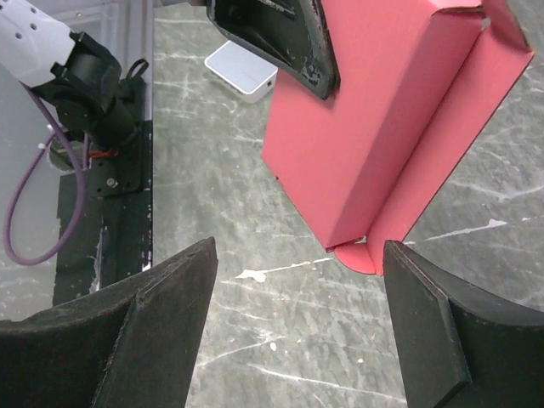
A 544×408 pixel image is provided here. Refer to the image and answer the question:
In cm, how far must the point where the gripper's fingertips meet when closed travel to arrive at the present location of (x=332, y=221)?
3.8

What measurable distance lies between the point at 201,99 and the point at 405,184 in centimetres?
46.5

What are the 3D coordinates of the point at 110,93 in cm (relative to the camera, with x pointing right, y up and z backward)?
(-19.0, 13.0, -45.8)

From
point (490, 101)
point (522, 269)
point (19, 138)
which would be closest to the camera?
point (490, 101)

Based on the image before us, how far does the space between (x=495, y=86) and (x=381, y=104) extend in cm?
3.8

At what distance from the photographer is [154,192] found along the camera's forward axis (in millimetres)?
514

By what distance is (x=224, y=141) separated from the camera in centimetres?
52.9

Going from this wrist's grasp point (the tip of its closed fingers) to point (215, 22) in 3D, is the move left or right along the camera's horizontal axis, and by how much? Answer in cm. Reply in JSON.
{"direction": "left", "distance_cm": 4.0}

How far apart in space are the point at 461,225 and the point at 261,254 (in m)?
0.244

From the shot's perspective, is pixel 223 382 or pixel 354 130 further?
pixel 223 382

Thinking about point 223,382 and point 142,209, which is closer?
point 223,382

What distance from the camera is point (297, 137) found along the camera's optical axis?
190mm

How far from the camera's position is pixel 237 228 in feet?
1.547

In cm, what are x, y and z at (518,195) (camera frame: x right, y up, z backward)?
(30.5, 1.1, -42.5)

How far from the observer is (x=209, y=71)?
1.929ft

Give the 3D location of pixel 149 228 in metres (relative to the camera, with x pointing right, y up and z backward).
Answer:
(-0.155, -0.031, -0.492)

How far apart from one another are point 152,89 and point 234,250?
30.1cm

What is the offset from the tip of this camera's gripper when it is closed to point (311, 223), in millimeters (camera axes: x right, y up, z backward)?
(10, 7, -51)

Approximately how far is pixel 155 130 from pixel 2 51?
0.649 ft

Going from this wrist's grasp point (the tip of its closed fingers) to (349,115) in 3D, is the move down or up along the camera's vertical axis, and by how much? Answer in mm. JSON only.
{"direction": "up", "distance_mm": 54}

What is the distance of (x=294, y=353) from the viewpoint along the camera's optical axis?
0.400 m

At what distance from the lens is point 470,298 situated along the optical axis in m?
0.077

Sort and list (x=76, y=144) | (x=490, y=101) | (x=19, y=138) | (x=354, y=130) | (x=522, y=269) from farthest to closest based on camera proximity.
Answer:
(x=19, y=138) > (x=76, y=144) > (x=522, y=269) > (x=354, y=130) > (x=490, y=101)

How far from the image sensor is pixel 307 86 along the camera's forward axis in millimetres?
162

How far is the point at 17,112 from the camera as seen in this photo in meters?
0.609

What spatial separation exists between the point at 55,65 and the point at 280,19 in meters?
0.339

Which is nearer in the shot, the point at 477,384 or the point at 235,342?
the point at 477,384
